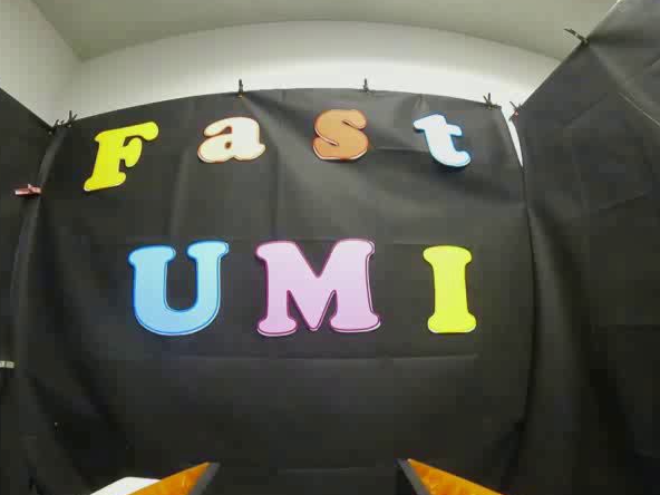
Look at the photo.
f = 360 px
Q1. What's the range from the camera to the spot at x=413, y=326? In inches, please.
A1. 43.8 in.

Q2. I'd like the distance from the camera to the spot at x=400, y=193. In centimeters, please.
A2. 136.3 cm.

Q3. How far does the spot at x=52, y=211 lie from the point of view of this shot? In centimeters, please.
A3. 114.6 cm.

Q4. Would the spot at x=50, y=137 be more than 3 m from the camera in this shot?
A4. Nope.

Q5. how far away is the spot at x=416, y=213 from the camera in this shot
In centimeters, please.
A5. 132.4 cm.

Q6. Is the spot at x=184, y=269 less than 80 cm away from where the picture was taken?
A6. Nope.

